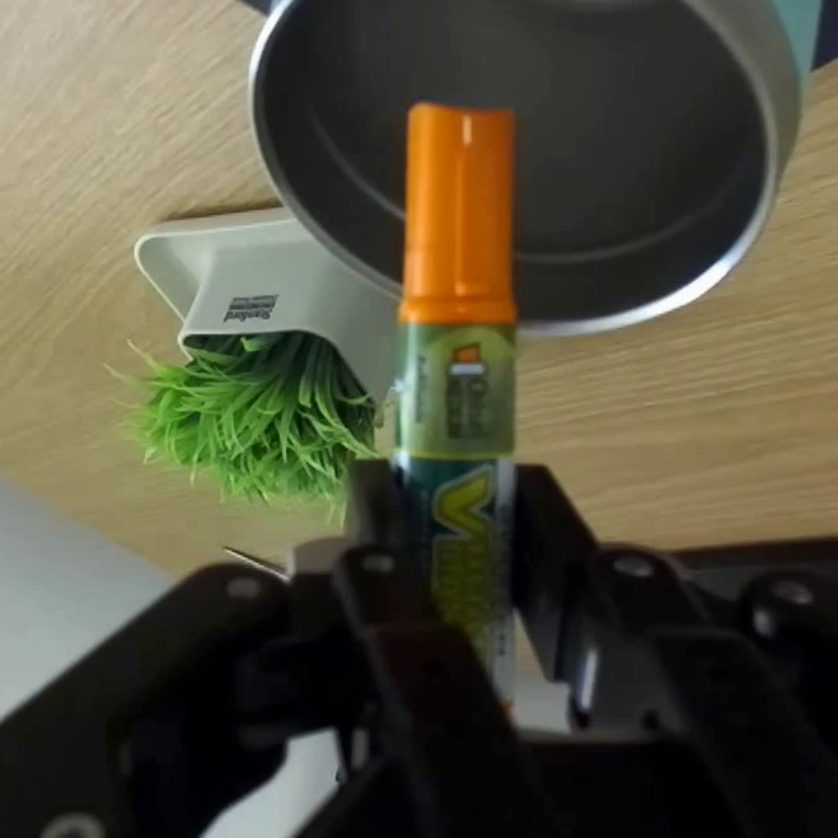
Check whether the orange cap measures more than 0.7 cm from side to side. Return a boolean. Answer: true
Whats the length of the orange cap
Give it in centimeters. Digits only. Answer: 3.5
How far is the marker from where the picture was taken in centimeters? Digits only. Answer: 14.8
